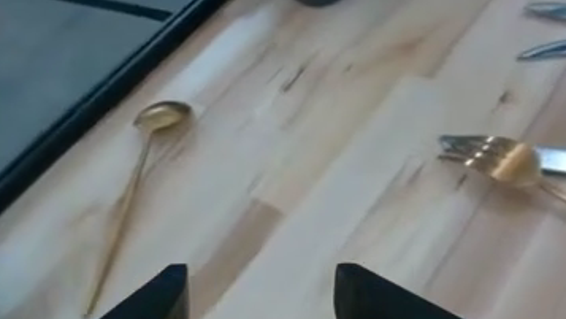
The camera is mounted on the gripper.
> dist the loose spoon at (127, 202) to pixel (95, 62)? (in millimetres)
1965 mm.
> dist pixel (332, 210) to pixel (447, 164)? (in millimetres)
79 mm.
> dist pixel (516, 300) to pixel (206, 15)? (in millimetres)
398 mm.
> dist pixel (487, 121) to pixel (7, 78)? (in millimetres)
2429 mm.
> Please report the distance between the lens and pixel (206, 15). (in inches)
21.3 in.
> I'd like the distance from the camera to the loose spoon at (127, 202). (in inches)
15.3 in.
